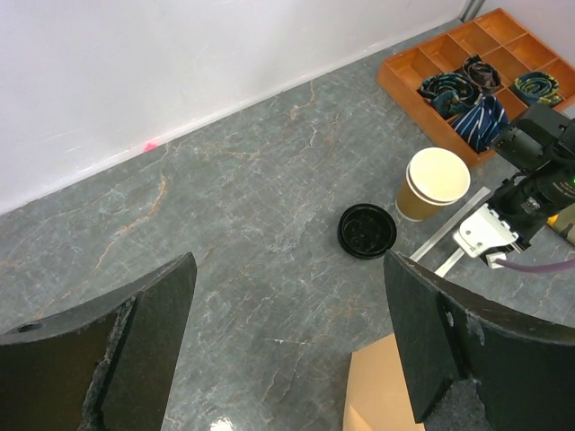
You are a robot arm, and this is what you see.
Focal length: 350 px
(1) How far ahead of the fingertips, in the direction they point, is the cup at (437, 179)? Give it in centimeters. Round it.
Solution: 28 cm
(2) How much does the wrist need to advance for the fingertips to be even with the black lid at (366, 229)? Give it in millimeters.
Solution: 261 mm
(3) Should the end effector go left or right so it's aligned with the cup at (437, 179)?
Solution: right
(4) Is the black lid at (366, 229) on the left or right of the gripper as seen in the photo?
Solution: right
